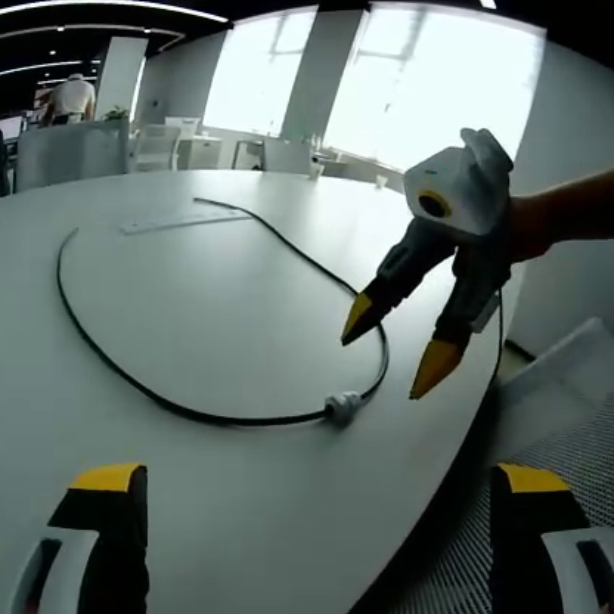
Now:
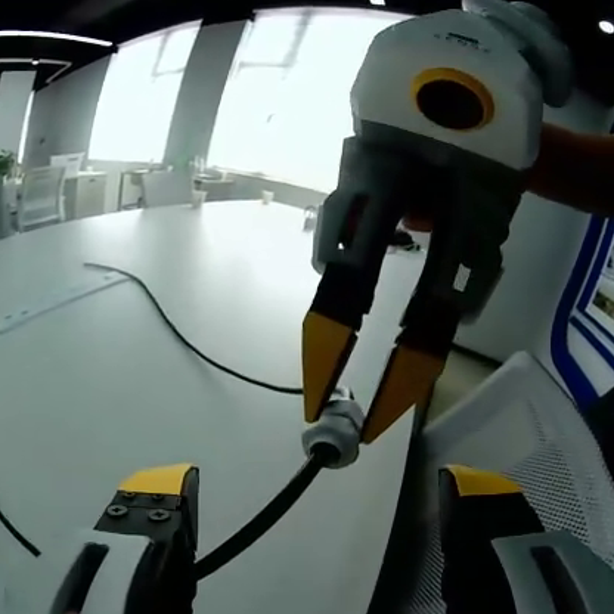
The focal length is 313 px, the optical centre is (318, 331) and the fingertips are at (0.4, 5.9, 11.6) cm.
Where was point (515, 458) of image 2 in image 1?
[581, 419]
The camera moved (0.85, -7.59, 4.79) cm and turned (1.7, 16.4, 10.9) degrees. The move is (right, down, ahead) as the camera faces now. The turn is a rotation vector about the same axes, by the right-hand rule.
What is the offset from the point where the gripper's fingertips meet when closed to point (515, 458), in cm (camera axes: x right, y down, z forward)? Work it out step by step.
Same point in image 1: (581, 419)
Lens distortion: too large to triangulate
Depth ≈ 23.0 cm
Right of the camera ≈ 18.3 cm
Down from the camera ≈ 11.8 cm
Offset = (right, down, depth) - fingertips = (18.3, 11.8, 23.0) - (0.4, 5.9, 11.6) = (17.9, 5.9, 11.4) cm
Is that point where the fingertips would close? no
